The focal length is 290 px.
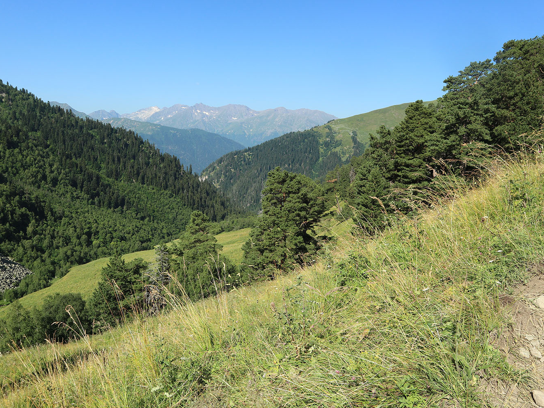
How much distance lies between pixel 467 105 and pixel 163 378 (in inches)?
1175

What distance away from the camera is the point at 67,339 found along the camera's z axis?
25452mm

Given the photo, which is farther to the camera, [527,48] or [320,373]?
[527,48]

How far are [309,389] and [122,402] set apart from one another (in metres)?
2.16

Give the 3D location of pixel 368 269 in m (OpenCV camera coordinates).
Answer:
(1.58, 1.08, 4.80)

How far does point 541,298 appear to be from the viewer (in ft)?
9.88

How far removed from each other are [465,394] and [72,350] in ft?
25.5

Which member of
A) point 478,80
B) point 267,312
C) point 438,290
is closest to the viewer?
point 438,290

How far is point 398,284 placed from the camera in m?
3.90

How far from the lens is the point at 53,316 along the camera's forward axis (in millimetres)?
34525

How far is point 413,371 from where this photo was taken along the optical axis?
8.58 feet

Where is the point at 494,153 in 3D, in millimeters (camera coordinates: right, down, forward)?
(5426, -1230, 7235)

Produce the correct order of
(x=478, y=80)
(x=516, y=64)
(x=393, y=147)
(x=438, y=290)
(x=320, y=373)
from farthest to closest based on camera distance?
(x=478, y=80)
(x=516, y=64)
(x=393, y=147)
(x=438, y=290)
(x=320, y=373)

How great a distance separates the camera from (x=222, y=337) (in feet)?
13.8

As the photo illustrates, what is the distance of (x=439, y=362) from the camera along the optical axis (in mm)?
2598

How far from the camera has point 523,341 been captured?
8.74ft

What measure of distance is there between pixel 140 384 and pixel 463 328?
3.65 meters

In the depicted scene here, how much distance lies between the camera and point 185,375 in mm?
3472

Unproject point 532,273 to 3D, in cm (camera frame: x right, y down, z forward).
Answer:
(298, 80, 341)

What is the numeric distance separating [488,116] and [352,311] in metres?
29.9

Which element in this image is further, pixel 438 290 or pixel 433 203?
pixel 433 203

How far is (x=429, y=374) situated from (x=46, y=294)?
297 ft

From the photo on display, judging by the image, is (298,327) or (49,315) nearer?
(298,327)
